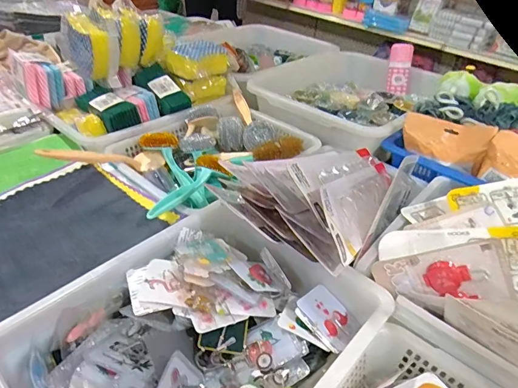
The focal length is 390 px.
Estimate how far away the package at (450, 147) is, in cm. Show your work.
Edge pixels: (403, 122), (486, 152)
True size ≈ 17.9 cm
Size in pixels = sqrt((486 - 403)^2 + (152 - 122)^2) = 88 px
Depth = focal length * true size / size in pixels = 390 * 17.9 / 88 = 79.3 cm
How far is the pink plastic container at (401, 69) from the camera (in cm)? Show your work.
Edge pixels: (403, 43), (394, 94)
True size ≈ 16.0 cm
Size in pixels = sqrt((403 - 394)^2 + (94 - 43)^2) = 52 px
Depth = focal length * true size / size in pixels = 390 * 16.0 / 52 = 120.0 cm
